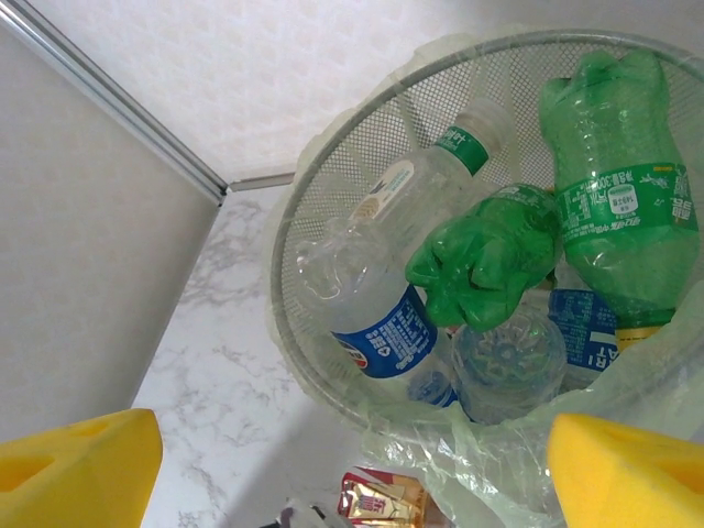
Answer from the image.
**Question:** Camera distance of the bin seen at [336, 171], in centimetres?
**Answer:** 33.1 cm from the camera.

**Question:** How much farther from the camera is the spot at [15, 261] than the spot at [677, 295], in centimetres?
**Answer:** 44.7 cm farther.

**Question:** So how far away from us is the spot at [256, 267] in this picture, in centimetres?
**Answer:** 73.9 cm, roughly.

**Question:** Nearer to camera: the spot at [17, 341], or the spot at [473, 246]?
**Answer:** the spot at [473, 246]

